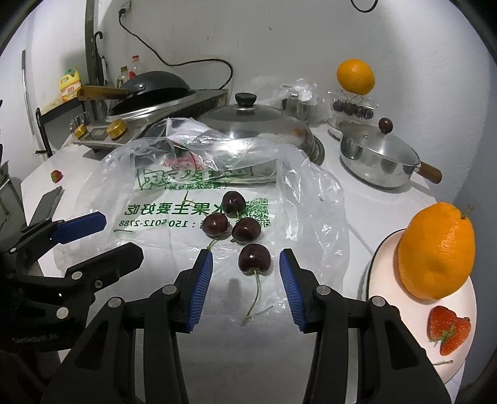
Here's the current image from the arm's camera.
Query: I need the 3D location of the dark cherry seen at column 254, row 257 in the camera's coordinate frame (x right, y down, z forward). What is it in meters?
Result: (0.008, 0.046, 0.161)
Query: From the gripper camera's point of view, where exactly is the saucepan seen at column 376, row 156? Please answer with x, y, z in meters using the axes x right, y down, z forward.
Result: (0.198, -0.071, 0.234)
